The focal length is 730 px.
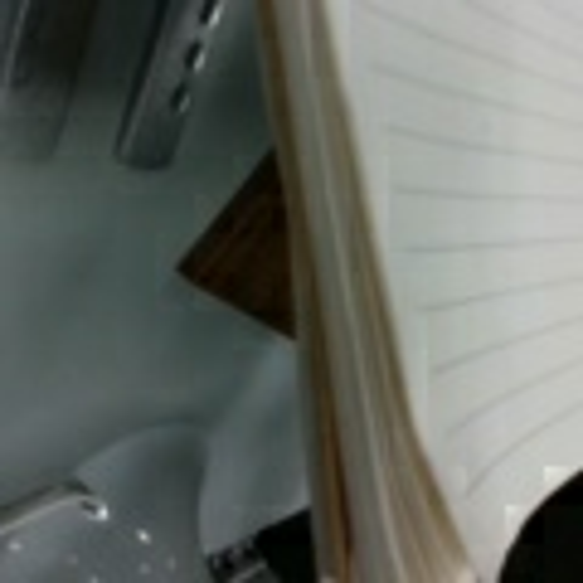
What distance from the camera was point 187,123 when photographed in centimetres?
27.3

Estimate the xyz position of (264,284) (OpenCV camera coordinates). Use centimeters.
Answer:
(-2.4, -1.5, 35.5)

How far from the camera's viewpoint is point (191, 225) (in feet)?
1.014

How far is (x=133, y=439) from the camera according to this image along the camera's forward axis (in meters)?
0.367

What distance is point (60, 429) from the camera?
0.324 metres

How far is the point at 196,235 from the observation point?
1.029ft

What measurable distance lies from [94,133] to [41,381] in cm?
10.7

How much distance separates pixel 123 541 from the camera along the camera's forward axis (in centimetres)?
38.3

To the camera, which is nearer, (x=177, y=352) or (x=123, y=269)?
(x=123, y=269)

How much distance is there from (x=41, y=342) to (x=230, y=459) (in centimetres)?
18.1

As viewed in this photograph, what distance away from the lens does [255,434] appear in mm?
452

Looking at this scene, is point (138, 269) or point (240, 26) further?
point (138, 269)

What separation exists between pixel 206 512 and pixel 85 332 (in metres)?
0.186

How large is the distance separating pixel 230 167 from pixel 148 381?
0.368 ft

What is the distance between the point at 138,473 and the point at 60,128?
0.198m

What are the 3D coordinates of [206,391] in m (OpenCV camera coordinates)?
(-0.058, 0.041, 0.392)

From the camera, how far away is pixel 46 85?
221 mm

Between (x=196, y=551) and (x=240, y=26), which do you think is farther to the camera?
(x=196, y=551)

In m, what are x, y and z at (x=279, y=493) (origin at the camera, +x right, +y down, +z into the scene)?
(-0.025, 0.122, 0.504)

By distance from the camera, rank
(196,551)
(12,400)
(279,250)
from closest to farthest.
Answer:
(12,400)
(279,250)
(196,551)

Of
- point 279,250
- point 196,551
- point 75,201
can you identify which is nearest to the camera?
point 75,201

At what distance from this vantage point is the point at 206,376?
0.385m
